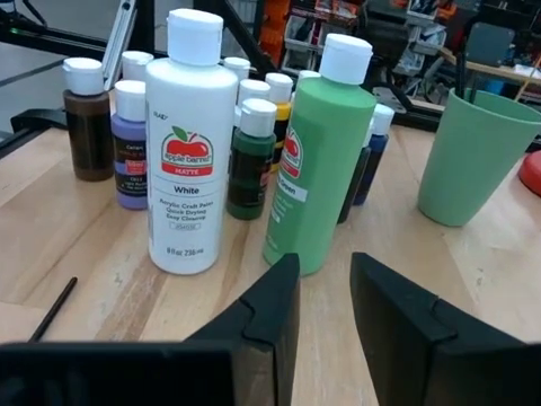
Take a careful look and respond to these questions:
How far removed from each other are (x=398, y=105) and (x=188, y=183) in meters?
0.504

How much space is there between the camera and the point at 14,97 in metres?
2.292

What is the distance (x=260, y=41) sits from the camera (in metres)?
2.409

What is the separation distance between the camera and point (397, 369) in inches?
2.74

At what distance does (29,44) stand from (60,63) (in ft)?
8.778

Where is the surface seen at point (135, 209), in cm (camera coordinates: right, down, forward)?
(-11.1, 0.5, 30.6)

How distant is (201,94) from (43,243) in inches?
6.57

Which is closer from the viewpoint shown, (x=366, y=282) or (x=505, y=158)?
(x=366, y=282)

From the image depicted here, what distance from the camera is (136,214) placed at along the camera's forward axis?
302 mm

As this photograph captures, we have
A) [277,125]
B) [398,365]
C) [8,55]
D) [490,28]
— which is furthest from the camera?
[8,55]

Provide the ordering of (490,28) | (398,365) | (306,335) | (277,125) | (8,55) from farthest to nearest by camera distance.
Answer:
(8,55)
(490,28)
(277,125)
(306,335)
(398,365)

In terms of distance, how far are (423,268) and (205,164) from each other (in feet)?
0.686

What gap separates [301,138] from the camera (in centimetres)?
21.9

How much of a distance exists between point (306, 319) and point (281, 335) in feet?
0.620

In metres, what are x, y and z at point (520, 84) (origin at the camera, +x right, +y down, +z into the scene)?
(1.337, -0.637, 1.879)

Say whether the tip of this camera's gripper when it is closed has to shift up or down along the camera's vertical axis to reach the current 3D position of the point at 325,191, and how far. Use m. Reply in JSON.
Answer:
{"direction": "up", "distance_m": 0.027}

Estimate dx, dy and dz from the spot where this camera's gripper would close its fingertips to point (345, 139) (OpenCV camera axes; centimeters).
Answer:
(2.8, -5.6, 10.3)

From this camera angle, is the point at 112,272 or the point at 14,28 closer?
the point at 112,272

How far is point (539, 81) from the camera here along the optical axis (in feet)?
6.186

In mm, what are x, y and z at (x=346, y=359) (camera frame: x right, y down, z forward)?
(47, 97, 223)

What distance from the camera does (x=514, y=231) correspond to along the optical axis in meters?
0.380

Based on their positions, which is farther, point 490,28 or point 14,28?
point 490,28

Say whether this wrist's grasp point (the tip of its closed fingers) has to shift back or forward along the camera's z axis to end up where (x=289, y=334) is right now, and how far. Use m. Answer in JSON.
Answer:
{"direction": "back", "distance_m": 0.034}

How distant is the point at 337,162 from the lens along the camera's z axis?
0.221 meters

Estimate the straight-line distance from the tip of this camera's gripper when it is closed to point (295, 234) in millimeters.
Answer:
144

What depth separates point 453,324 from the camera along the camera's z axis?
0.202 feet

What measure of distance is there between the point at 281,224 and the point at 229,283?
0.055 m
